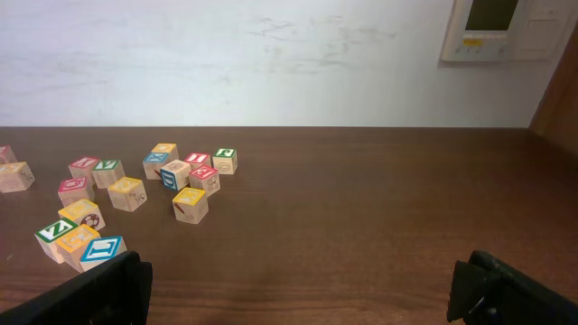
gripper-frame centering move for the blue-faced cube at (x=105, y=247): 17.8 cm to the left; 12.3 cm down
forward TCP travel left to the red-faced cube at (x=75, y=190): 24.4 cm
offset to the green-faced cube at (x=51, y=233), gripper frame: 24.3 cm to the left; 12.0 cm down; 16.7 cm forward
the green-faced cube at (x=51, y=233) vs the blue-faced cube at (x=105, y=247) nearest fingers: the blue-faced cube
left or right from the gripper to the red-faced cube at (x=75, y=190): left
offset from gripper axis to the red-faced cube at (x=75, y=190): 26.8 cm to the left; 11.3 cm down
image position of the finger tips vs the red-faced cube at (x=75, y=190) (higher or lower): lower
